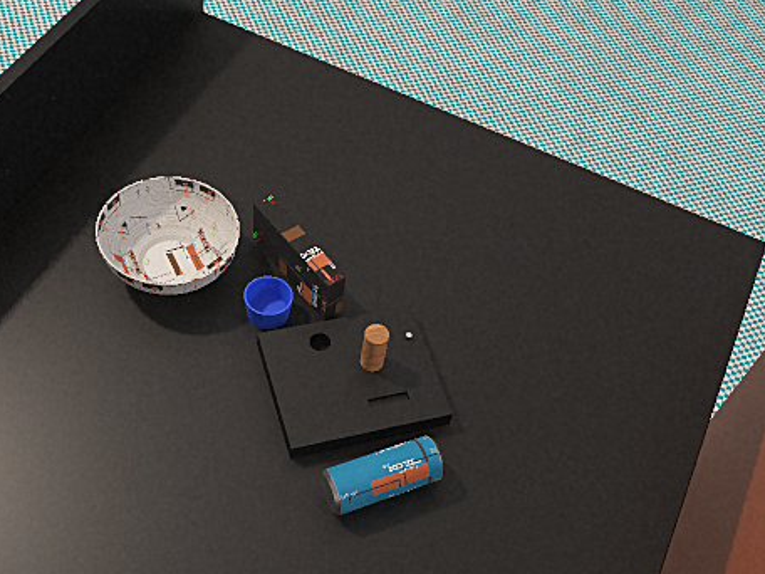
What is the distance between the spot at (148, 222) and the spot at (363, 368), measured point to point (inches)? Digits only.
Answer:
13.8
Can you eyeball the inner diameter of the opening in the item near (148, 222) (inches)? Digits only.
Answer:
6.7
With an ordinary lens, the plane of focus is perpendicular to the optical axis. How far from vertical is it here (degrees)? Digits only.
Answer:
52
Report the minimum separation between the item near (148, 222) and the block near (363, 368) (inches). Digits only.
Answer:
3.4
